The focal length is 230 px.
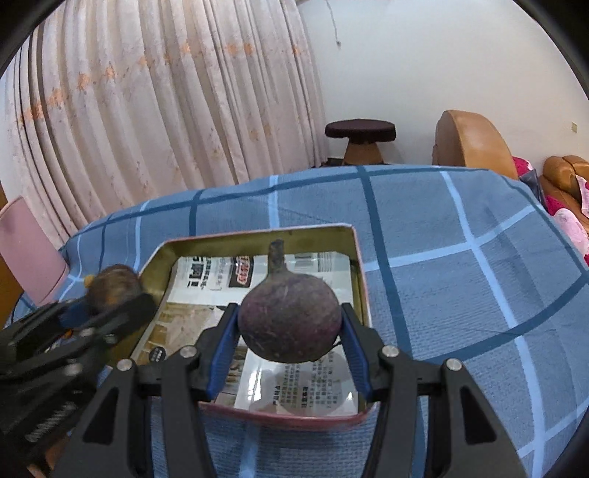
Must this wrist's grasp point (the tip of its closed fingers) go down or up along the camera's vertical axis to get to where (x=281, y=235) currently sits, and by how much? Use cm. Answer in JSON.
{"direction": "up", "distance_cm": 5.1}

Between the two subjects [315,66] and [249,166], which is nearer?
[249,166]

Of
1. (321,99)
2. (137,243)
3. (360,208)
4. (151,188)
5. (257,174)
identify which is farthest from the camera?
(321,99)

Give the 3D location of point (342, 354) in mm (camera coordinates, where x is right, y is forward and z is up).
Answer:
(38, 142, -72)

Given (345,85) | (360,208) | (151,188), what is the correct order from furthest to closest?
(345,85)
(151,188)
(360,208)

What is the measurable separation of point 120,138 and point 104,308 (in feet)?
3.731

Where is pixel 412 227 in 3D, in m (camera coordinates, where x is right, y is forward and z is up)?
(0.126, 0.201, 0.024)

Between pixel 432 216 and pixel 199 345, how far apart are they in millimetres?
232

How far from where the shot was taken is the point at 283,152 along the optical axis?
71.20 inches

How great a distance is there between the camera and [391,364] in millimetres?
67

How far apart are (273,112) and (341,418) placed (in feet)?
6.302

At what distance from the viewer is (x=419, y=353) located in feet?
0.421

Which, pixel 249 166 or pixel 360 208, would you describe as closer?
pixel 360 208

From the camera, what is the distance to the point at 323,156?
2.287 metres

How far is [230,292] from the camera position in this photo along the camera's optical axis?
0.684ft

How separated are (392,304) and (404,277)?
3.2cm

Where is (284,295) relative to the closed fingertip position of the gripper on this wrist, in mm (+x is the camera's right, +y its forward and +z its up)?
(-3, -37, 18)

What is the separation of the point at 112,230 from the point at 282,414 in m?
0.376

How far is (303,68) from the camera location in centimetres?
159.2

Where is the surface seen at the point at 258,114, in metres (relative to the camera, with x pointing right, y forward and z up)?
(-0.210, 1.432, 1.010)

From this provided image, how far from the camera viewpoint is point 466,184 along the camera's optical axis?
0.195m

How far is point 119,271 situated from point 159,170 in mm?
1178

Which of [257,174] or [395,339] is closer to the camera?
[395,339]

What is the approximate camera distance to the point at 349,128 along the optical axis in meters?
1.565

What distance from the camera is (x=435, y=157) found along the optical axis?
4.595 ft

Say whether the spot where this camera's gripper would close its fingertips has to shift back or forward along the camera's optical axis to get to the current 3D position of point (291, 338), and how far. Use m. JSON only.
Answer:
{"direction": "back", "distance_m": 0.042}

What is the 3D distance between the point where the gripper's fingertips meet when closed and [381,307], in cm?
8.5
